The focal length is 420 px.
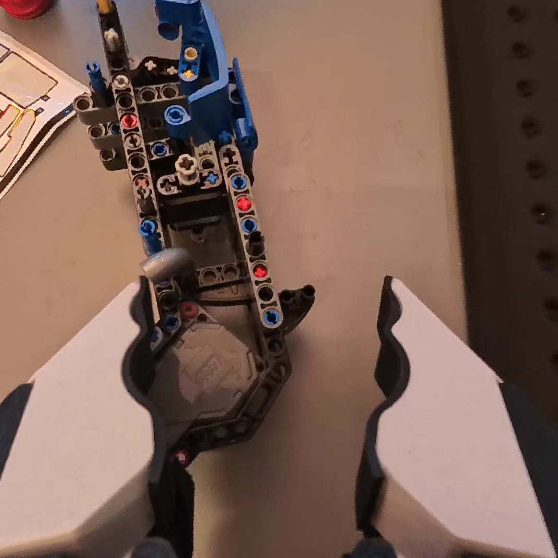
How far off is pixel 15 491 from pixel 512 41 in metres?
0.265

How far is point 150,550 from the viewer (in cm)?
5.4

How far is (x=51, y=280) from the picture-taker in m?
0.194

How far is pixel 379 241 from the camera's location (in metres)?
0.205

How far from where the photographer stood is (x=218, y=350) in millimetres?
138

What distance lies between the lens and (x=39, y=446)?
0.070m

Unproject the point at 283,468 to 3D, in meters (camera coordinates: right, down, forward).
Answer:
(0.002, 0.081, 0.167)

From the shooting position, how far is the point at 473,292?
0.191 meters

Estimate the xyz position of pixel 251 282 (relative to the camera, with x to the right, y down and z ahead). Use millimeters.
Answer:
(-9, 3, 139)

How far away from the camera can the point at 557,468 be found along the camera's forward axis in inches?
2.71

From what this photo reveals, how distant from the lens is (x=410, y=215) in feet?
0.690

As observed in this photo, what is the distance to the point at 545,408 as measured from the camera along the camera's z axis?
0.160 meters

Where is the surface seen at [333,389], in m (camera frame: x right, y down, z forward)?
(0.024, 0.050, 0.180)

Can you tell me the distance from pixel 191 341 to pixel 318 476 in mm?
81
